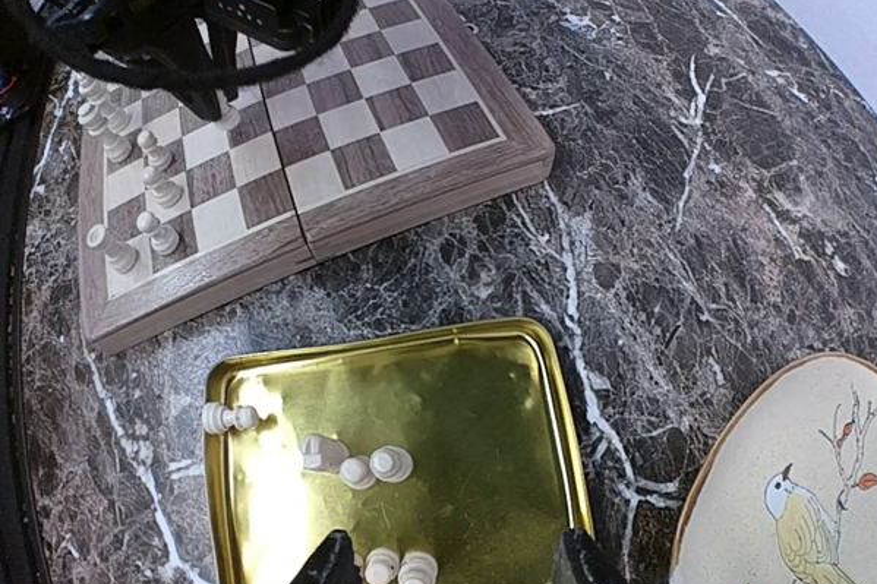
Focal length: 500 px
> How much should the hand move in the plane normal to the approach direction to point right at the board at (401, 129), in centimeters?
3.1 centimeters to the left and 5.7 centimeters up
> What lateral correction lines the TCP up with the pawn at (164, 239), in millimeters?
156 millimeters to the left
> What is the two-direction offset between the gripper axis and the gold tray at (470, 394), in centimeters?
0.7 centimeters to the right and 5.6 centimeters down
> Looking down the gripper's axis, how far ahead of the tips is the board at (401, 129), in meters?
0.223 meters
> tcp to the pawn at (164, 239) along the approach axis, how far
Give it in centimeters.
16.5 centimeters
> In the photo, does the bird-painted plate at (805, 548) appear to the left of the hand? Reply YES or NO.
NO
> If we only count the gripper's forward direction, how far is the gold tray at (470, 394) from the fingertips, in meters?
0.133 meters
